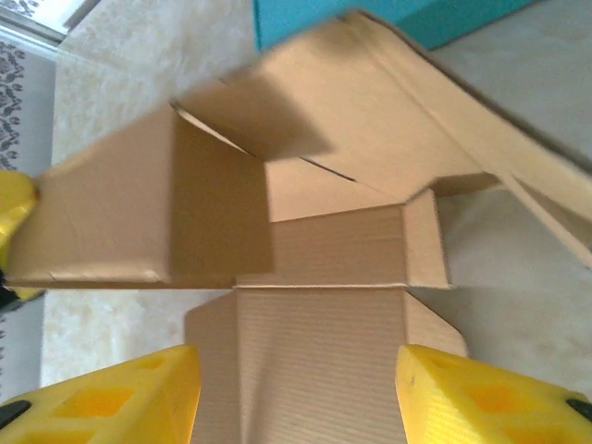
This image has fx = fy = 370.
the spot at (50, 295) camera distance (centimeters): 56.3
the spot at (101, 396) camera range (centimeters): 7.1
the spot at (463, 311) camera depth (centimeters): 18.8
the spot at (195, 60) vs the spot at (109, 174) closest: spot at (109, 174)
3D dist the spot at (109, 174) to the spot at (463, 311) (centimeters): 17.5
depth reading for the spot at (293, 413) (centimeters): 25.2
